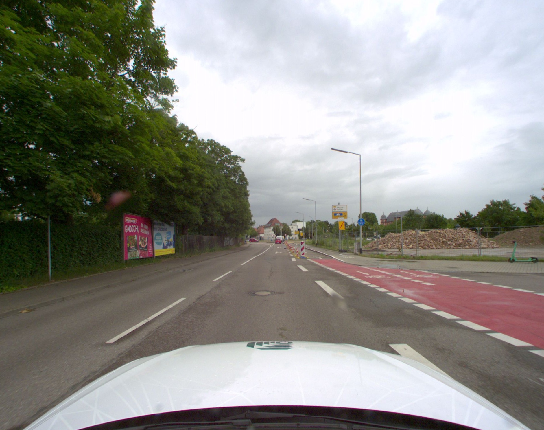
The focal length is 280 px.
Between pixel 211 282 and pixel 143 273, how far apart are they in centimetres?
441

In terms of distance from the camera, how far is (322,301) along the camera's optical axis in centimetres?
642

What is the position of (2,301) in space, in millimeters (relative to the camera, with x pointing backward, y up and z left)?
(-6685, -2130, 6723)

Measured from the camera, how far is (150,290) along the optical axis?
8.26 meters

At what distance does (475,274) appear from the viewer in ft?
35.7

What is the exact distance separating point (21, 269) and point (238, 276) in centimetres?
716

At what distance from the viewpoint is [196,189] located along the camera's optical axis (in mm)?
18982

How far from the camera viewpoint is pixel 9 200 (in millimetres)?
7576

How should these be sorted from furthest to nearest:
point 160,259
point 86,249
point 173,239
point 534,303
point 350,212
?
point 350,212
point 173,239
point 160,259
point 86,249
point 534,303

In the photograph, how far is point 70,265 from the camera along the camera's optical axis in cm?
1108

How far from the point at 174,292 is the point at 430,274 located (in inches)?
368

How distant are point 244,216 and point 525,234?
40255mm

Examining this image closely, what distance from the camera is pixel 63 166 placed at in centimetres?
789

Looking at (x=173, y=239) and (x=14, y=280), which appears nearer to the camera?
(x=14, y=280)

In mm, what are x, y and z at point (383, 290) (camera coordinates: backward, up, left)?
(-7710, -2060, -3049)

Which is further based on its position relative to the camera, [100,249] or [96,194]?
[100,249]

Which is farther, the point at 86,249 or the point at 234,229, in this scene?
the point at 234,229

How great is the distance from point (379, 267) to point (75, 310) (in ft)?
41.4

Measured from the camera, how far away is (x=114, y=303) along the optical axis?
6600mm

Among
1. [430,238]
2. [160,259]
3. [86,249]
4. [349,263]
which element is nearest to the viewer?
[86,249]

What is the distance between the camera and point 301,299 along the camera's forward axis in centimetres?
669

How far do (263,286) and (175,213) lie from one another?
11.7 meters

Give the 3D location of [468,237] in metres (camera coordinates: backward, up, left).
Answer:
(-32.04, -2.52, -21.98)
